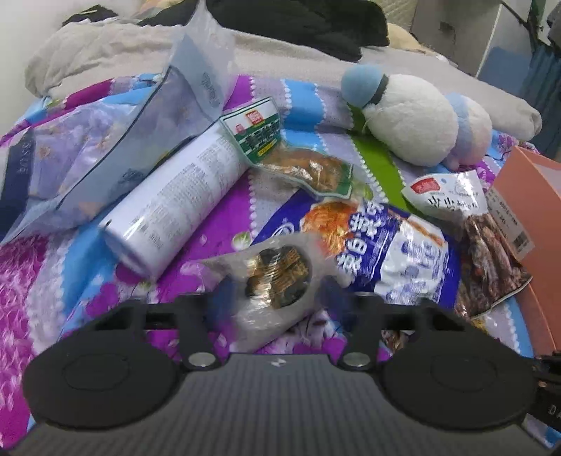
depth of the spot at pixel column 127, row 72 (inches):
12.2
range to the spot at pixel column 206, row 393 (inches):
1.9
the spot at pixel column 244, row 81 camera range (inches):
11.6
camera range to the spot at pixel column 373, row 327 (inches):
2.9
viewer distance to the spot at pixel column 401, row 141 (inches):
11.3
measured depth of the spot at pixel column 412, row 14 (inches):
49.8
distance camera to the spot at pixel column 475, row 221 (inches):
7.5
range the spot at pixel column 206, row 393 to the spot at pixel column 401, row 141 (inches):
12.7
